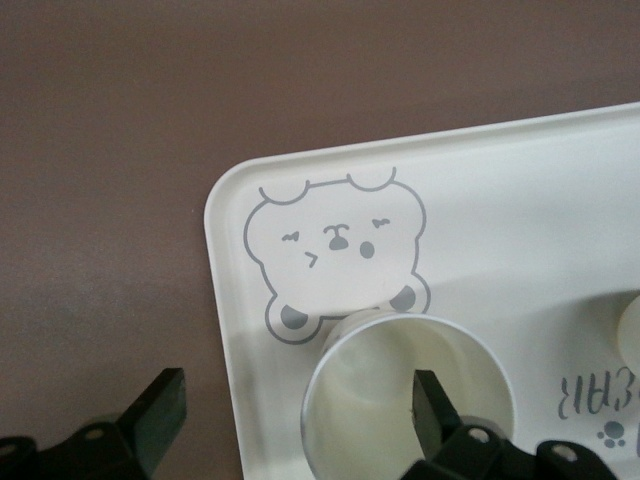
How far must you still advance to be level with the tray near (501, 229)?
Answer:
The approach depth from the fingertips to the tray near (501, 229) is about 64 mm.
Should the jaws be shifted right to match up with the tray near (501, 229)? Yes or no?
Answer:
Yes.
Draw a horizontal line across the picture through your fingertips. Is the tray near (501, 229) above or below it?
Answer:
In the picture, the tray near (501, 229) is above the fingertips.
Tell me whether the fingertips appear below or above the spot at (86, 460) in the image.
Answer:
The fingertips appear above the spot at (86, 460) in the image.
